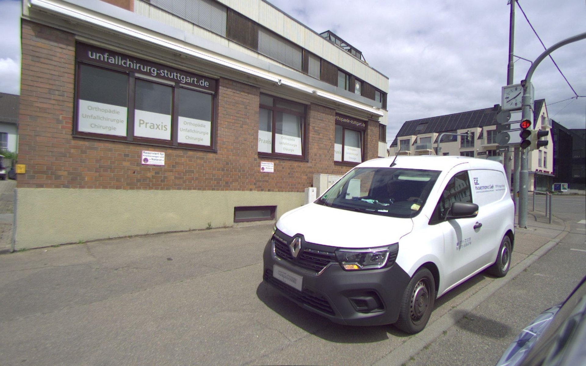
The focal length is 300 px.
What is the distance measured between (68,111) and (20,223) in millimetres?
2062

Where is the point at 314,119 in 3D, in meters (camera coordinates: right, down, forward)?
(0.83, -1.91, 9.95)

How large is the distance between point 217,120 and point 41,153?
143 inches

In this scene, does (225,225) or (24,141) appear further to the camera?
(225,225)

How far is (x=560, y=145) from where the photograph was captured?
50.8 meters

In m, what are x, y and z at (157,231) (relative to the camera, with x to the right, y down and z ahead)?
(-2.92, 1.10, 6.73)

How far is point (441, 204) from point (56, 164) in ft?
21.1

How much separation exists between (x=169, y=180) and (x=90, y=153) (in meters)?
1.61

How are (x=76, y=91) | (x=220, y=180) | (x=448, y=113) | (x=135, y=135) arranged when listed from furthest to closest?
(x=448, y=113), (x=220, y=180), (x=135, y=135), (x=76, y=91)

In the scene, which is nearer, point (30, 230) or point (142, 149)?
point (30, 230)

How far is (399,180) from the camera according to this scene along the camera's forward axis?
434 cm

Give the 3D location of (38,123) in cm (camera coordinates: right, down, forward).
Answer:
(-445, -95, 538)

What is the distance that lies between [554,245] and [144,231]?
915cm

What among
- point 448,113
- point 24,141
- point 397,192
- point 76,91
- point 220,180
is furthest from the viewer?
point 448,113

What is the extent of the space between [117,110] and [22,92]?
1.50 metres

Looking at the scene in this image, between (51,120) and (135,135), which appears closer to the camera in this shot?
(51,120)

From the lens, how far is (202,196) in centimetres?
740

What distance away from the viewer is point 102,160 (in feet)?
19.8

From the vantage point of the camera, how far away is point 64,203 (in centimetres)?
565

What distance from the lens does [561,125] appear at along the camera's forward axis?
50.7m

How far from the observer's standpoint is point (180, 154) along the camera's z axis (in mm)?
7058

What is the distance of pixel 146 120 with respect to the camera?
674cm

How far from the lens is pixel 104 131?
6.21 meters
